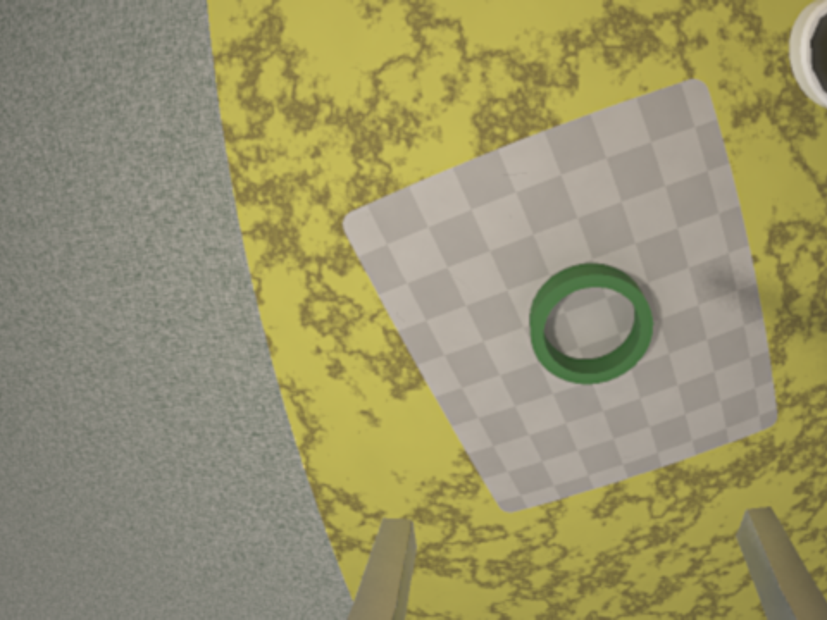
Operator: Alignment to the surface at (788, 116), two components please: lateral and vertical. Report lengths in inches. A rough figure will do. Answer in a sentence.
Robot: In the wrist camera view, aligning the jaws with the surface at (788, 116) takes a move of 8 inches right and 3 inches up.
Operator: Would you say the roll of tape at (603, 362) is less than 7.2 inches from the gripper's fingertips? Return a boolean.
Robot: false
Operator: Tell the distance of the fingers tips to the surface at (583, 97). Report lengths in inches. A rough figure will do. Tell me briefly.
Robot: The surface at (583, 97) lies roughly 13 inches from the fingertips.
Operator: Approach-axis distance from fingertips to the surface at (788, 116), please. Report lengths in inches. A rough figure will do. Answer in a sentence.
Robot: Moving straight along its axis, the tool tip reaches the level of the surface at (788, 116) after 12 inches.
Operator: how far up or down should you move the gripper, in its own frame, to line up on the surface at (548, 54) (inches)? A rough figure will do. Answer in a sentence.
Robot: In the end effector frame, the vertical misalignment between the approach axis and the surface at (548, 54) is 4 inches up.
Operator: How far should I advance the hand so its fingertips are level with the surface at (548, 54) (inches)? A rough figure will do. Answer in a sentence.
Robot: To be level with the surface at (548, 54), the gripper must still advance 12 inches.
